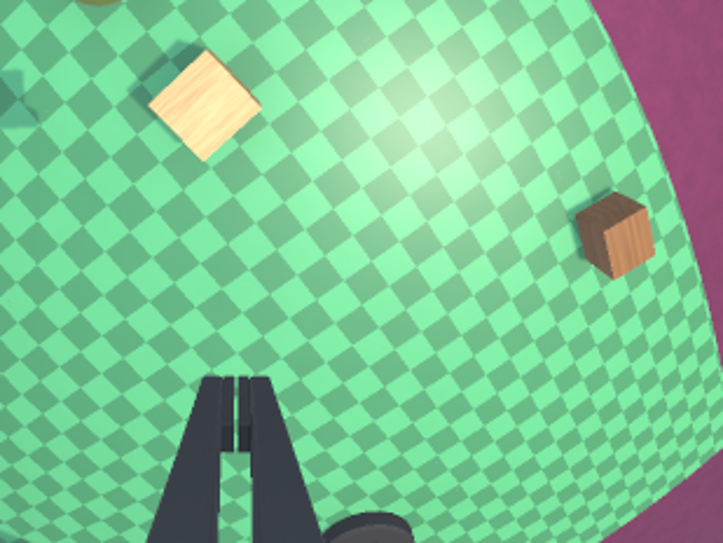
Estimate how far from the lens the block at x=207, y=104 is. [cm] A rough figure will do. 29 cm.
Tell me the distance from the camera to the point at x=310, y=359. [cm] A rough figure will do. 41 cm.
How far are the point at x=31, y=286 and the block at x=207, y=104 from each other? [cm] A rough figure will do. 19 cm.
delta depth the point at x=607, y=429 vs the point at x=31, y=286? [cm] A rough figure will do. 15 cm.
